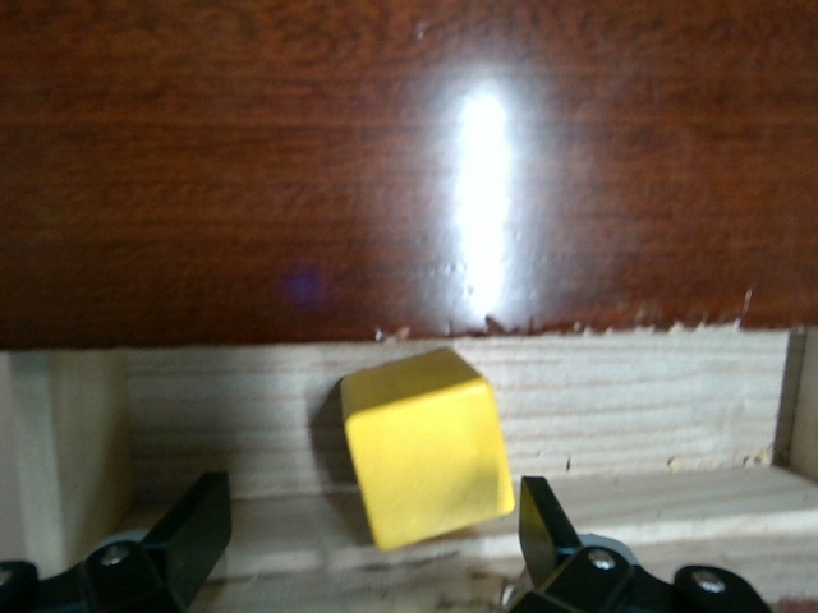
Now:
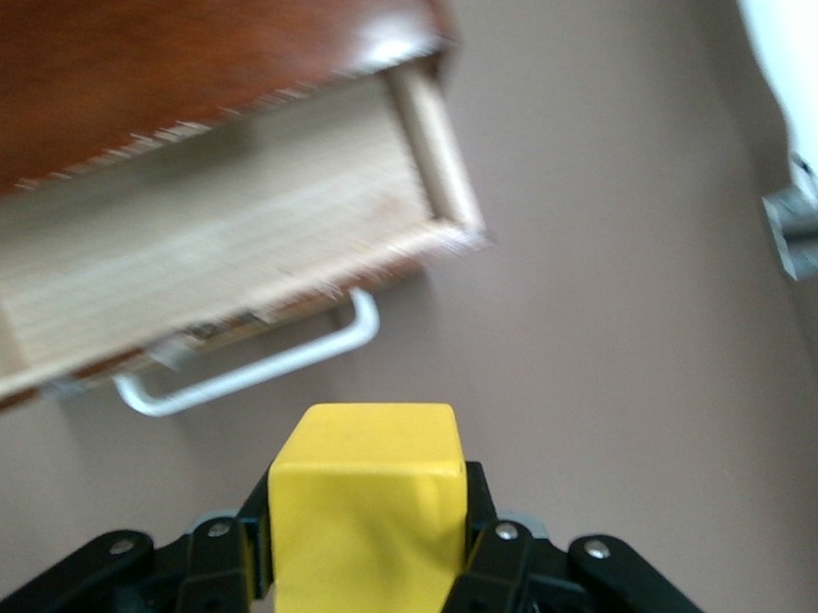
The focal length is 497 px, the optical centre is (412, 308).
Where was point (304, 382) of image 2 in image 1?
hidden
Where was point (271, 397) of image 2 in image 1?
hidden
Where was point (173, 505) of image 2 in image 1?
out of view
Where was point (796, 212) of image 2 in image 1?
out of view
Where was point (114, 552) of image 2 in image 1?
on the gripper
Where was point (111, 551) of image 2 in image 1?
on the gripper
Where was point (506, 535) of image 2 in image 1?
on the gripper
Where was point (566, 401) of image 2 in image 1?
out of view
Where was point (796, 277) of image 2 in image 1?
out of view
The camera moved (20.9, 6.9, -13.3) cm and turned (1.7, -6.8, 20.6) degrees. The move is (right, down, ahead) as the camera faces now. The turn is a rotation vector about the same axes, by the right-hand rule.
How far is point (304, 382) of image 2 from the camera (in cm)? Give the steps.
Same point in image 1: hidden, so can't triangulate
Depth: about 47.0 cm
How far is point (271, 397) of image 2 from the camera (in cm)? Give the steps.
Same point in image 1: hidden, so can't triangulate
Depth: about 46.8 cm
